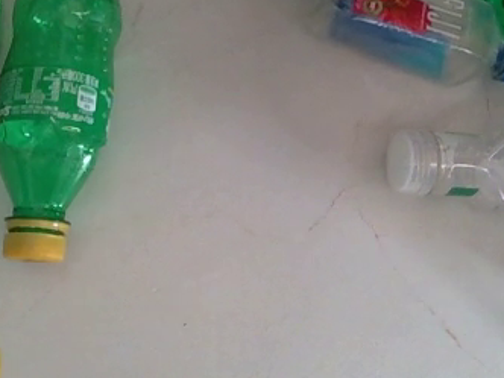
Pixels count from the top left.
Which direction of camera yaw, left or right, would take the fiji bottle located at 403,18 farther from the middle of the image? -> Left
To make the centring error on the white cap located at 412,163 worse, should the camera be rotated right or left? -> Left
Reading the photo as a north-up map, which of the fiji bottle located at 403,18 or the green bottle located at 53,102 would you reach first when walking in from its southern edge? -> The green bottle
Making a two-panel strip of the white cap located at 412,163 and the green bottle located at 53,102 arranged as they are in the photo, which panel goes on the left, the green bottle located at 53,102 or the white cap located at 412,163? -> The green bottle
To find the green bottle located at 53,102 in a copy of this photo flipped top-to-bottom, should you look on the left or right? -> Left
